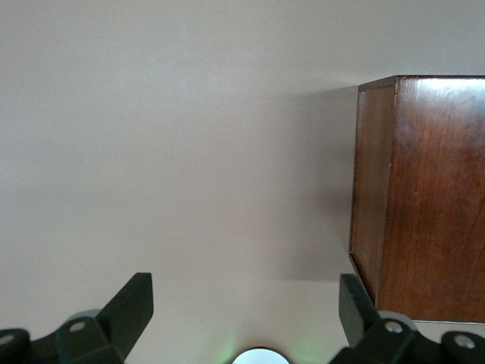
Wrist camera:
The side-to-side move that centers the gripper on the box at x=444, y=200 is 10in to the right.
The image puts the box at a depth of 17in.
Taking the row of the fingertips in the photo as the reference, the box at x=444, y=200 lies above it.
